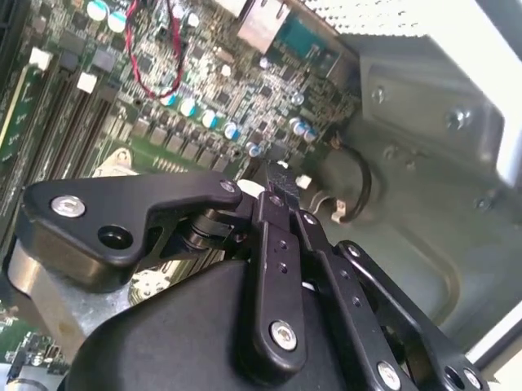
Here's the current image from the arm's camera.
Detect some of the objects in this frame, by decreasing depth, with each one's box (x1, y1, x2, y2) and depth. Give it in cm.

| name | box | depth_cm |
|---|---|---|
| black cable | [337, 134, 372, 223] | 18.3 |
| green motherboard | [0, 0, 360, 257] | 15.6 |
| green RAM module | [0, 65, 43, 163] | 14.9 |

